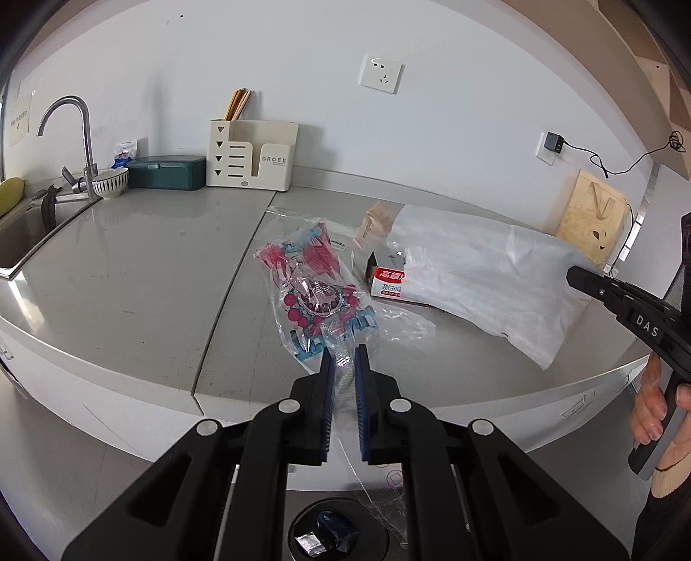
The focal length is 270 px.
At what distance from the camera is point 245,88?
486 millimetres

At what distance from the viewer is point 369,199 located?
0.671 metres

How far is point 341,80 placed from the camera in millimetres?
501

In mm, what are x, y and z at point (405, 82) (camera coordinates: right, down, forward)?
(149, -512, 506)

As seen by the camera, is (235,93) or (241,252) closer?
(241,252)

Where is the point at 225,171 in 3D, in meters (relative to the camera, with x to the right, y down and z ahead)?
(-0.281, -0.272, 0.538)

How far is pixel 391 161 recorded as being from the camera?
0.642 m

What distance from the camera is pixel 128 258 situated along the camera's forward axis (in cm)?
29.8

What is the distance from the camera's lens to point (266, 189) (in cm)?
58.0

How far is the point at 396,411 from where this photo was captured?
73 mm

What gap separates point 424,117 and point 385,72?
0.157 meters

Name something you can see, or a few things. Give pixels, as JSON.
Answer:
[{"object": "printed plastic wrapper", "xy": [313, 294]}]

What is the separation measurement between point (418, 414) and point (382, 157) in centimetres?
68.3

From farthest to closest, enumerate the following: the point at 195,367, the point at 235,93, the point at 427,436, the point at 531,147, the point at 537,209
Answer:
the point at 537,209 → the point at 531,147 → the point at 235,93 → the point at 195,367 → the point at 427,436

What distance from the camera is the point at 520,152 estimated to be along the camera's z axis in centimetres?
61.6

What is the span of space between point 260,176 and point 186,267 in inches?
13.31

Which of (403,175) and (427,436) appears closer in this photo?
(427,436)

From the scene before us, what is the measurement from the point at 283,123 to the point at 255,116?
0.098m
